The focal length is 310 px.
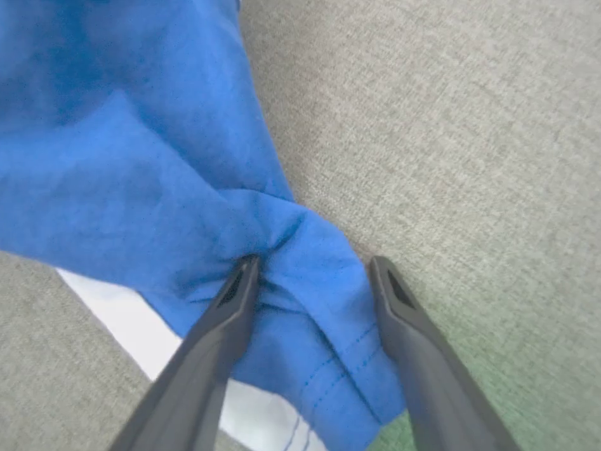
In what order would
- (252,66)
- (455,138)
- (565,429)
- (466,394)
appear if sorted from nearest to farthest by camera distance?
(466,394) → (565,429) → (455,138) → (252,66)

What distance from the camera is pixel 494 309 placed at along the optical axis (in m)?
0.089

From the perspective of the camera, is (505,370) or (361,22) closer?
(505,370)

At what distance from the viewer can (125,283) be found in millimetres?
99

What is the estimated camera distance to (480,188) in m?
0.101

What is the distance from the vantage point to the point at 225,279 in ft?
0.338

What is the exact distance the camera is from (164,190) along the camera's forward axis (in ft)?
0.307

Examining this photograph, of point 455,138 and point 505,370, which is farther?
point 455,138

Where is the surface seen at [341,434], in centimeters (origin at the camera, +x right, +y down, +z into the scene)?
(1.2, 6.0, 8.4)

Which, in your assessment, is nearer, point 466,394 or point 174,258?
point 466,394

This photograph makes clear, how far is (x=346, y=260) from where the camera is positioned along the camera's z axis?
3.79 inches

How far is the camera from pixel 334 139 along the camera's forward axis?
0.373 feet

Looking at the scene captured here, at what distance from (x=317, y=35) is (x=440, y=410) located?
0.445 ft

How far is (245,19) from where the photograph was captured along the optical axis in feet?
0.447

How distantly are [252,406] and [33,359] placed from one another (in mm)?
92

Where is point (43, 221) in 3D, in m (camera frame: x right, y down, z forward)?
(-0.074, -0.001, 0.091)

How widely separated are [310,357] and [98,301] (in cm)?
8.1

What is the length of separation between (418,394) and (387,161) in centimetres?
7.5

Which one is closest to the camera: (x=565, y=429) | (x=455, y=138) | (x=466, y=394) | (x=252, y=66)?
(x=466, y=394)

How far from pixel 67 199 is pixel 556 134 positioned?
15.8 cm

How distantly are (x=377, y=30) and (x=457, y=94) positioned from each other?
0.138ft

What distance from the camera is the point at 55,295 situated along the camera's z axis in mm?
121

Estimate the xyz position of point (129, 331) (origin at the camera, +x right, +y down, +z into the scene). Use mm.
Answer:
(-60, 37, 109)
